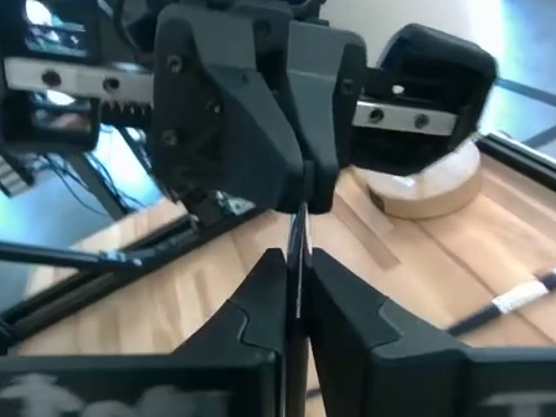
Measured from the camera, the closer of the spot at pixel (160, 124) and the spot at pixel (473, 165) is the spot at pixel (160, 124).
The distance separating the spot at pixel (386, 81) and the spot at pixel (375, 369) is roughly 13.8 centimetres.
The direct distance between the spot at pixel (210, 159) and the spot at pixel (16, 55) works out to 7.8 centimetres.
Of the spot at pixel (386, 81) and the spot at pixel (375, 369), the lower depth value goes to the spot at pixel (375, 369).
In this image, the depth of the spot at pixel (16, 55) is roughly 13.8 centimetres.
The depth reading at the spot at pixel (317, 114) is 12.6 centimetres.
